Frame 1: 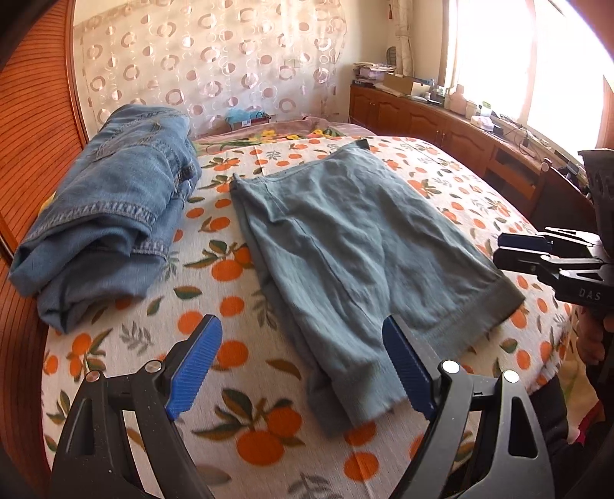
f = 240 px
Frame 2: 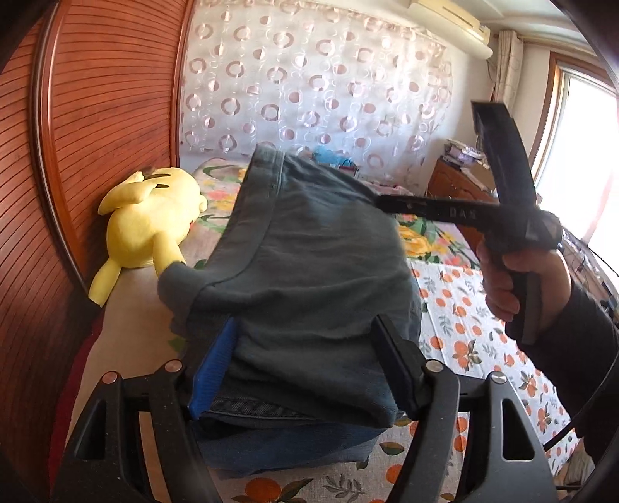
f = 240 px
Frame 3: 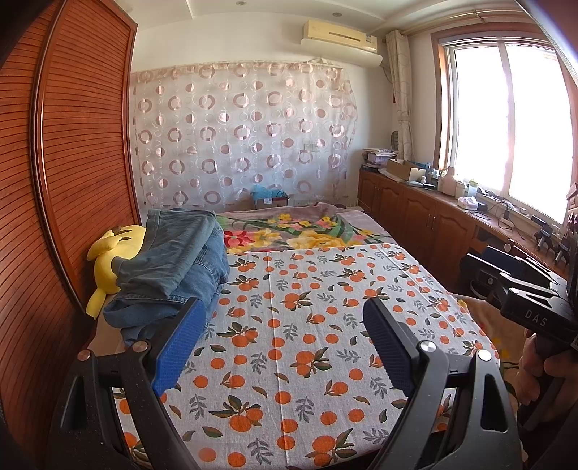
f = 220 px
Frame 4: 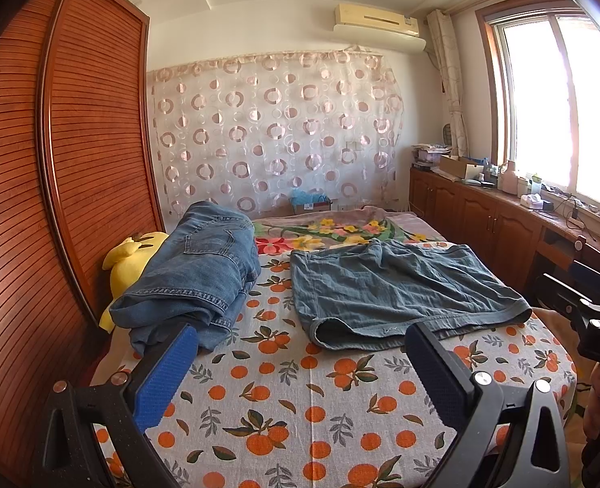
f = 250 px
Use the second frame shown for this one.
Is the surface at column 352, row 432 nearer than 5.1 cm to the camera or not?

No.

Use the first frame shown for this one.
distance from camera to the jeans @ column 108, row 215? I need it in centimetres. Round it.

Somewhere near 12 cm.

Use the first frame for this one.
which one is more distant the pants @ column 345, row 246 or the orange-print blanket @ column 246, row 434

The pants sit farther back.

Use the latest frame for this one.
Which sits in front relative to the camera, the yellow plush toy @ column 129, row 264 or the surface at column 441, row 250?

The surface at column 441, row 250 is nearer.

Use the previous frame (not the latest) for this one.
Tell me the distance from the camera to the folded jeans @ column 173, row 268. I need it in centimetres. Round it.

30 cm, roughly.

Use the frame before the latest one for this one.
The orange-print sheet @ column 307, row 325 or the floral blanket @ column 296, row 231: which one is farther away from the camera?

The more distant is the floral blanket.

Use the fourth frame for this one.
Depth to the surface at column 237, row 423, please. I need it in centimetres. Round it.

Depth: 20 cm.

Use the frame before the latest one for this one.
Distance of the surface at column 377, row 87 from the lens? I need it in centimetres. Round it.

The surface at column 377, row 87 sits about 188 cm away.

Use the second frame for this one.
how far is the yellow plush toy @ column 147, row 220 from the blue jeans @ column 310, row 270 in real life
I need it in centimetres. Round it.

It's about 46 cm.

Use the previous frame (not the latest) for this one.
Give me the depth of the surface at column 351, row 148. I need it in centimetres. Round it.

215 cm, roughly.

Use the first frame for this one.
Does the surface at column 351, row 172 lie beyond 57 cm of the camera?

No.

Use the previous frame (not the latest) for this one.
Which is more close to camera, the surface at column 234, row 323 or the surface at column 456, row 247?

The surface at column 234, row 323 is in front.

